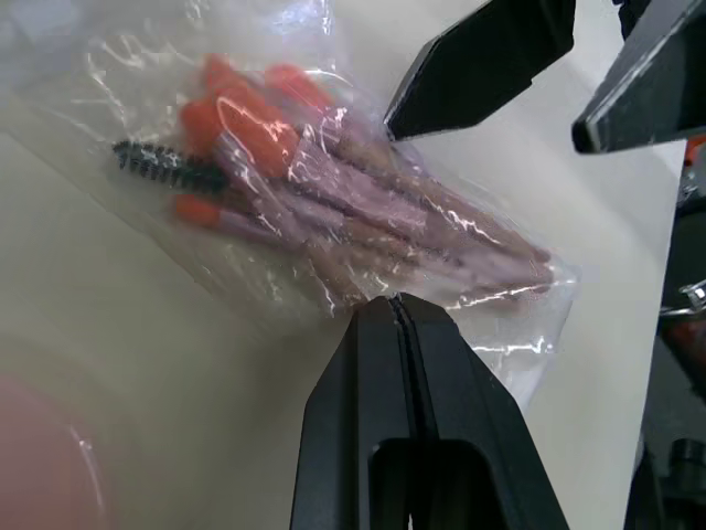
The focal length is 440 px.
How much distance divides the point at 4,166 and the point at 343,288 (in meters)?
0.070

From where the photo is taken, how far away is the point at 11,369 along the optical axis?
0.069 m

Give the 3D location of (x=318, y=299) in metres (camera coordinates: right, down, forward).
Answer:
(-0.008, 0.008, 0.097)

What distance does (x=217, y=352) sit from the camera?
0.282 ft

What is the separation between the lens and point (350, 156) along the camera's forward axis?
4.32 inches

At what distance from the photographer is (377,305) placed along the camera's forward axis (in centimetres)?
9.0

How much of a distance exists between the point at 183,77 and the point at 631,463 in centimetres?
16.1

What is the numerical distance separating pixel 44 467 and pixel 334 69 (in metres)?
0.113

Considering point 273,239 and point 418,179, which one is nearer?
point 273,239

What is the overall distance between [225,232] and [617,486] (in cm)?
12.7

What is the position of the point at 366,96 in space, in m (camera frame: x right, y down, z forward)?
(0.004, -0.048, 0.126)

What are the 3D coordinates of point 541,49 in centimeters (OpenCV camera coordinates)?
(5.3, -6.0, 12.1)

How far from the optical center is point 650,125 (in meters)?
0.070

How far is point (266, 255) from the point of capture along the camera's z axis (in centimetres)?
9.4

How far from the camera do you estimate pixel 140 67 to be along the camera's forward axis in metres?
0.096

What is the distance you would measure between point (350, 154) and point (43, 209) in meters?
0.067

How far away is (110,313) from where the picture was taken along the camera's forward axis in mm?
80

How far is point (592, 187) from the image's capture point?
179 millimetres

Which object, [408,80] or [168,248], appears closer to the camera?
[168,248]

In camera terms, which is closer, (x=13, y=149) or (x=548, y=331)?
(x=13, y=149)

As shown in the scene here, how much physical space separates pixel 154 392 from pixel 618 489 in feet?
0.413
